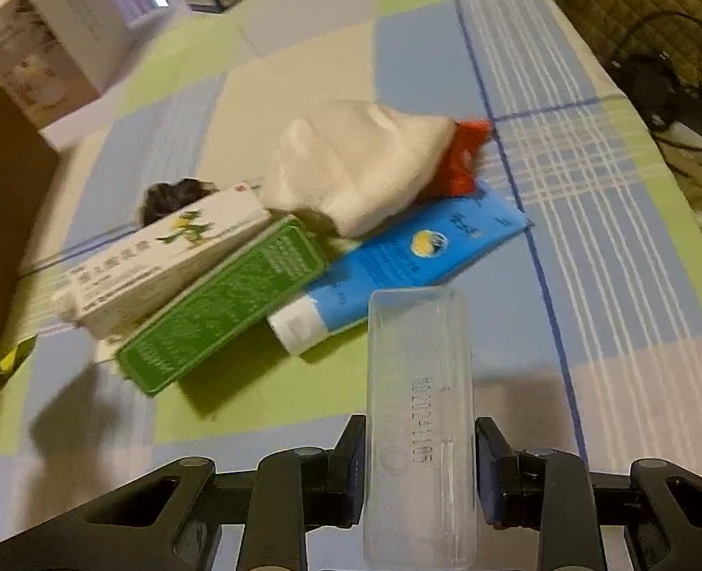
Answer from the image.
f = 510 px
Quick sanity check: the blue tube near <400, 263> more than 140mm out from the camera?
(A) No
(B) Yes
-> (B)
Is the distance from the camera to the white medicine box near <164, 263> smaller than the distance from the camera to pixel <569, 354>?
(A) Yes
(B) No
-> (B)
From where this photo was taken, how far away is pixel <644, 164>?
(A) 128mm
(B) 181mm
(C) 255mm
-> (C)
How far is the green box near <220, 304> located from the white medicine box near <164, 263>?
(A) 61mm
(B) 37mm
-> (A)
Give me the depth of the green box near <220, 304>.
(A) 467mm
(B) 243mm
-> (B)
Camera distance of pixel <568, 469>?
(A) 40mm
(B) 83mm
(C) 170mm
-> (B)
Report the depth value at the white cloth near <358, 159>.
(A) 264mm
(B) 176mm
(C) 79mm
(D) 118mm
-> (A)
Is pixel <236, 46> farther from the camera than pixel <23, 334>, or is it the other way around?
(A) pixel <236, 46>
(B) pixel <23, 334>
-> (A)
